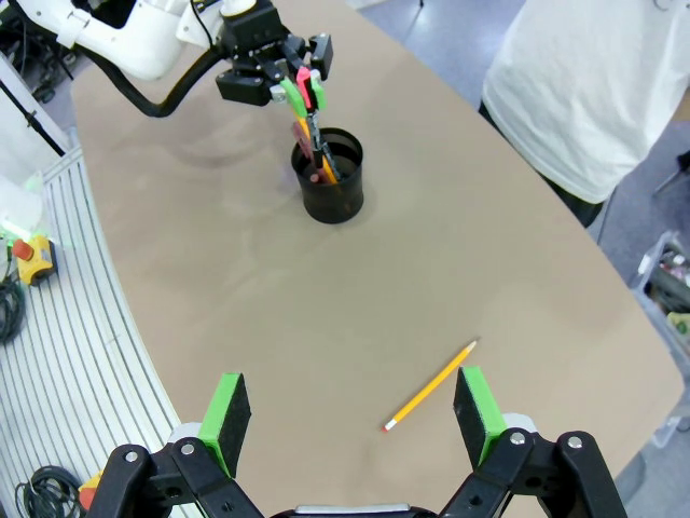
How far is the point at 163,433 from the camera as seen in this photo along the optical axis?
0.556 meters

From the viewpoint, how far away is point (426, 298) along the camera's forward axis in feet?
1.561

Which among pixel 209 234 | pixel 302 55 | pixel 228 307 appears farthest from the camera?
pixel 209 234

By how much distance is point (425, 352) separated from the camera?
0.453m

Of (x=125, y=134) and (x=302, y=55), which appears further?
(x=125, y=134)

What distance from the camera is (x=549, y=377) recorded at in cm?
43.2

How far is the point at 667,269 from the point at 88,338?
1.884 meters

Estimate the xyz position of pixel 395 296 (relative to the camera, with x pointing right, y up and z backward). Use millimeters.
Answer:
(61, -33, -479)

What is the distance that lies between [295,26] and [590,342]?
2.459ft

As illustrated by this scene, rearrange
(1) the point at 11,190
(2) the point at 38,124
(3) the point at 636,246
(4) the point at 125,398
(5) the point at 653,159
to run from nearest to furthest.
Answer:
1. (4) the point at 125,398
2. (1) the point at 11,190
3. (2) the point at 38,124
4. (3) the point at 636,246
5. (5) the point at 653,159

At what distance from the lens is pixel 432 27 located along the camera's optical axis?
2000 millimetres

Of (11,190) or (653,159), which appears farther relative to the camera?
(653,159)

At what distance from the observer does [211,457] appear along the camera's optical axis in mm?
91

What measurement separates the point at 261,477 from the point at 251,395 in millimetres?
101

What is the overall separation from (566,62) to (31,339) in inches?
43.76

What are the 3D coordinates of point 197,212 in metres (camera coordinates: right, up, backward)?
(-0.213, 0.082, -0.535)

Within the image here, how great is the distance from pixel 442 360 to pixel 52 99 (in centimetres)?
286.0

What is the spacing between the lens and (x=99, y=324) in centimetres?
62.3

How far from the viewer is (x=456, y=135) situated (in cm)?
55.6

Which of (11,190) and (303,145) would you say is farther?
(11,190)

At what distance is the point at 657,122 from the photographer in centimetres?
44.7

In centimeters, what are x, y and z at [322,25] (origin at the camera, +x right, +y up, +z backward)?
(-4.4, 47.7, -66.5)

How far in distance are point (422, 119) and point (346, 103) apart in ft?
0.402
